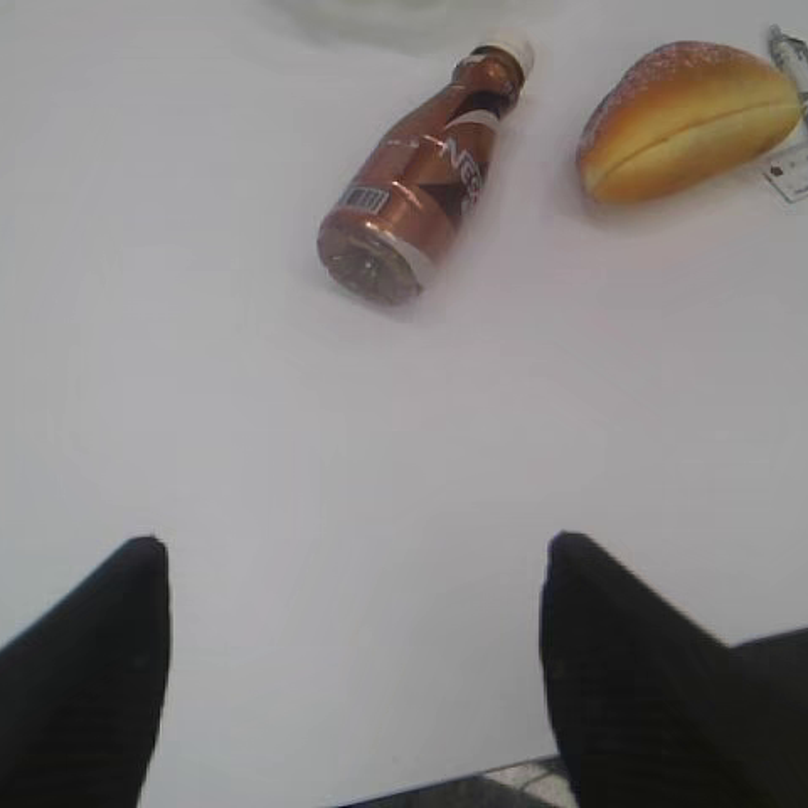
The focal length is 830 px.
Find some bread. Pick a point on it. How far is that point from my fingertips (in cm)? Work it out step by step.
Where the fingertips would meet: pixel (355, 595), depth ≈ 12.0 cm
Bread: pixel (699, 108), depth ≈ 38.8 cm
Ahead = object depth − fingertip depth = 38.8 − 12.0 = 26.8 cm
Right of the fingertips ≈ 16.4 cm
Down from the fingertips ≈ -15.6 cm
Straight-line distance = √(ahead² + right² + down²) = √(26.8² + 16.4² + (-15.6)²) = 35.1 cm
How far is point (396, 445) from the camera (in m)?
0.38
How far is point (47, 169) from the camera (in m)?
0.48
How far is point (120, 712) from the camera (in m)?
0.10
